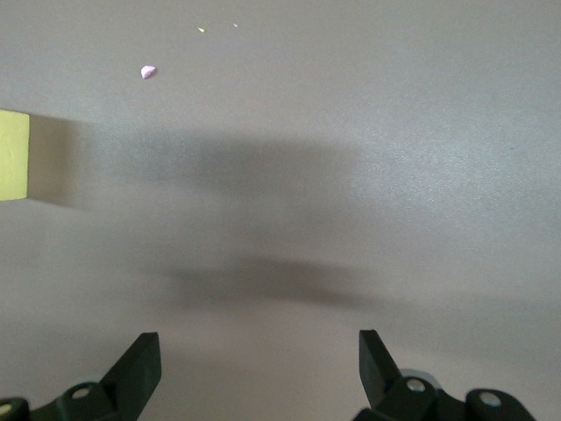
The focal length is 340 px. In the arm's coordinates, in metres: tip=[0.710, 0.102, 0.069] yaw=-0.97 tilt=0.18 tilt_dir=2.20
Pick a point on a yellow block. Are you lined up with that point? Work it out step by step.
Yellow block: pixel (14, 123)
Where the gripper would land: (284, 285)
Offset right in the picture ≈ -0.190 m
Offset up in the picture ≈ 0.115 m
Picture right, in the arm's axes = (cos(yaw), sin(yaw)) = (cos(-0.97), sin(-0.97)) = (0.565, -0.825)
Picture up, in the arm's axes = (-sin(yaw), cos(yaw)) = (0.825, 0.565)
Move = offset right · picture right + offset up · picture up = -0.190 · (0.565, -0.825) + 0.115 · (0.825, 0.565) = (-0.012, 0.222) m
Goal = tip + move = (0.710, 0.102) + (-0.012, 0.222) = (0.698, 0.324) m
Length of the move = √((-0.012)² + 0.222²) = 0.222 m
Lined up (within 0.02 m)? 0.222 ≥ 0.02, so no
